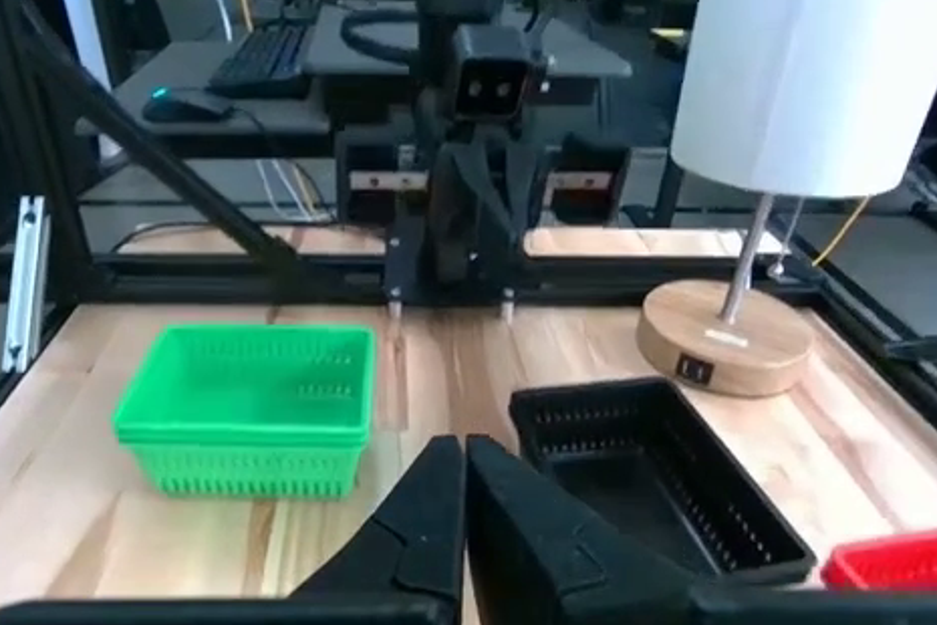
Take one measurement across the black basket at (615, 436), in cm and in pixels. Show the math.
True size ≈ 16.9 cm
Edge pixels: (554, 387), (805, 576)
Size in the image = √((805 − 554)² + (576 − 387)²) = 314 px
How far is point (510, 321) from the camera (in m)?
0.611
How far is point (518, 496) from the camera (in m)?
0.080
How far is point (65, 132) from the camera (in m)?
0.544
